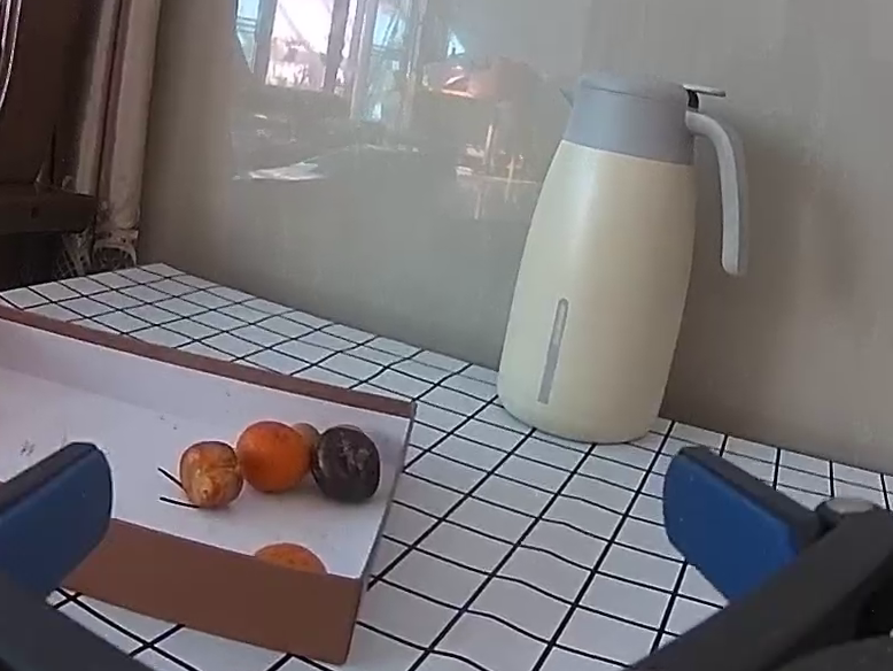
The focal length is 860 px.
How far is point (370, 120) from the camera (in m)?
0.834
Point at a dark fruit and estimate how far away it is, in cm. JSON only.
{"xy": [343, 463], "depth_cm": 47.1}
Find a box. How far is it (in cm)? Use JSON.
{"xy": [56, 380], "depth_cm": 55.6}
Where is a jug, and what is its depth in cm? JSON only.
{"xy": [605, 265], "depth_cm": 59.8}
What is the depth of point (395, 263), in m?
0.834
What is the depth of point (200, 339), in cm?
70.9
